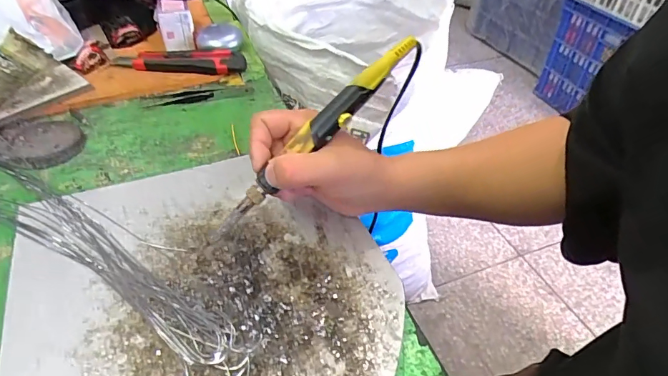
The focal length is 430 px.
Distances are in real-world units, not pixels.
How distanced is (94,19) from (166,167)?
364 millimetres

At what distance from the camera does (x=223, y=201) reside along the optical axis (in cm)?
36.9

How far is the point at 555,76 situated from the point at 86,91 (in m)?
1.891

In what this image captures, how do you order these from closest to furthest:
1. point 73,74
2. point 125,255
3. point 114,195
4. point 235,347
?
point 235,347 < point 125,255 < point 114,195 < point 73,74

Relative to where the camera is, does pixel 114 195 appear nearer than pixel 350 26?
Yes

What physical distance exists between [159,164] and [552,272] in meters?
1.133

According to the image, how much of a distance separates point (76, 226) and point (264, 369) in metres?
0.198

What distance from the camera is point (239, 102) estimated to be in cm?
51.1

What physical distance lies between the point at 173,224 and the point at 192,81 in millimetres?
250

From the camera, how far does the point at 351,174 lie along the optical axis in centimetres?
29.3

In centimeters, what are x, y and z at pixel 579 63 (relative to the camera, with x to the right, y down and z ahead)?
(98.4, -49.7, 172.2)

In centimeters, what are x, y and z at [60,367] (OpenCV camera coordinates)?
(-16.5, 10.8, 26.0)

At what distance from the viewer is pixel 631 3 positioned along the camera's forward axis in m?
1.469

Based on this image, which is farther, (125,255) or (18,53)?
(18,53)

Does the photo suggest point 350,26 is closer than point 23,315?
No

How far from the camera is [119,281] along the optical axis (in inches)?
12.06

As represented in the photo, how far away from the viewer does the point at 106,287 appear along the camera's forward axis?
0.302m

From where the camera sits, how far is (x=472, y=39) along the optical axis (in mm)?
2438

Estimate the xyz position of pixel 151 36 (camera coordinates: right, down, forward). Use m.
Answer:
(-0.262, -0.218, 0.619)

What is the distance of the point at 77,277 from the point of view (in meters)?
0.308

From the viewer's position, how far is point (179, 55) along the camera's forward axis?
0.543 meters

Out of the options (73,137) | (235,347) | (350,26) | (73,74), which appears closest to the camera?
(235,347)

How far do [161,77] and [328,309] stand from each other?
1.246 feet
